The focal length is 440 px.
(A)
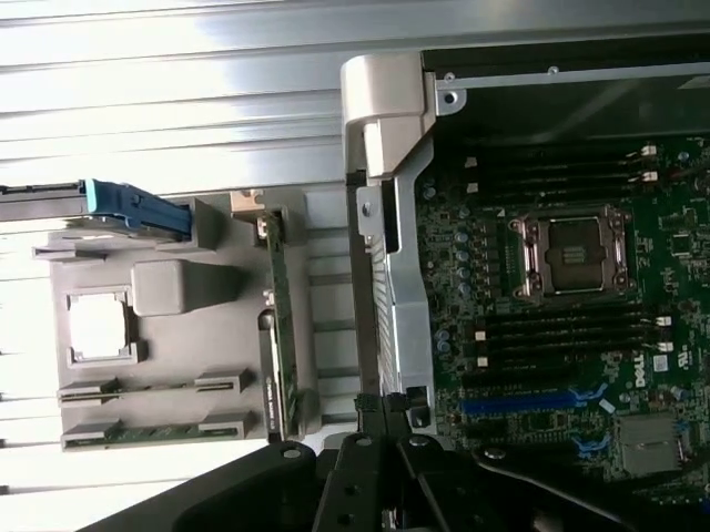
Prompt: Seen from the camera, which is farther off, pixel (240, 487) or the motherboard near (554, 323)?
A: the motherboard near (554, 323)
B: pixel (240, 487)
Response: A

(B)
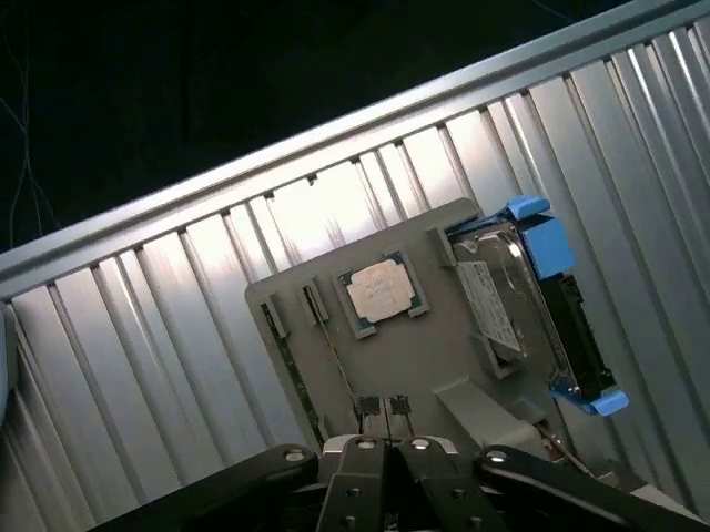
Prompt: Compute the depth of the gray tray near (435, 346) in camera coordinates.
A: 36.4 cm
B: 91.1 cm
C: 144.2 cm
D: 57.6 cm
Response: A

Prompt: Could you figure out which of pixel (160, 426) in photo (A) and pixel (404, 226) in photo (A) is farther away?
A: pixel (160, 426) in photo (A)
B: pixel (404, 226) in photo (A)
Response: A

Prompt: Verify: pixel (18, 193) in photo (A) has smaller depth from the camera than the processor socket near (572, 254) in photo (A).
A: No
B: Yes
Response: B

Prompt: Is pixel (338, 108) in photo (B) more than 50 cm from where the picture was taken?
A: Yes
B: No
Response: A

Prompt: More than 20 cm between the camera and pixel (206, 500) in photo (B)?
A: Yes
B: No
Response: B

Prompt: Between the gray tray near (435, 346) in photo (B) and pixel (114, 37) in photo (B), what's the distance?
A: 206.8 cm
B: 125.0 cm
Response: B

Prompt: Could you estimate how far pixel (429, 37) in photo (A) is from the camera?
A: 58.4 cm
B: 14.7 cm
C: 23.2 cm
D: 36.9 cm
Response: D

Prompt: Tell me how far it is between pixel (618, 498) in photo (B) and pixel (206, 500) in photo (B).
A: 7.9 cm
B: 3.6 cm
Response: A

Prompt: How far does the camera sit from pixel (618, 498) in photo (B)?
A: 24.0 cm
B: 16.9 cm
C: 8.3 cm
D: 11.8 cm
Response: C

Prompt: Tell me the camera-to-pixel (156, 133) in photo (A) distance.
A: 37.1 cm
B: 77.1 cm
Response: A

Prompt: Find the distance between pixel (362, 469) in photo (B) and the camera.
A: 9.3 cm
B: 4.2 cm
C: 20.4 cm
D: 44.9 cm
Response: A

